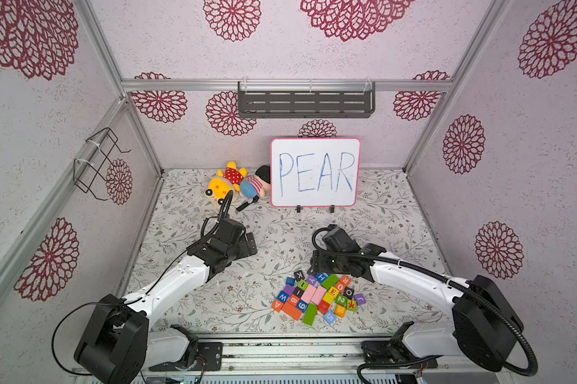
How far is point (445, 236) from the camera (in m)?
1.03
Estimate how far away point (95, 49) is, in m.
0.83
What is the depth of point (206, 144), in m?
1.17
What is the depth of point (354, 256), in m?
0.64
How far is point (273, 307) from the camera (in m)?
0.84
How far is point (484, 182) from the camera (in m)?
0.84
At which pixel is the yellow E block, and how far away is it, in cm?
(329, 296), 84.7 cm
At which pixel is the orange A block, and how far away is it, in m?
(277, 305), 0.835 m
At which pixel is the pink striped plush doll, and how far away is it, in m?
(258, 184), 1.088 m
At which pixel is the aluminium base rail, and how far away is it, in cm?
(244, 356), 77.0 cm
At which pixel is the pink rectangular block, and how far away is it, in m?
(313, 294), 0.858 m
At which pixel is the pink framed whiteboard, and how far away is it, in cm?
(305, 172), 103.4 cm
